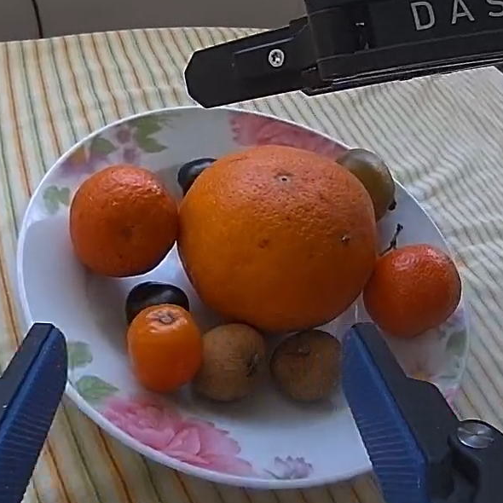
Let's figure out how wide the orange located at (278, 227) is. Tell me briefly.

Side to side, the width of the orange located at (278, 227) is about 0.068 m.

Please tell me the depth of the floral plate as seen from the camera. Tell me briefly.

The depth of the floral plate is 0.150 m.

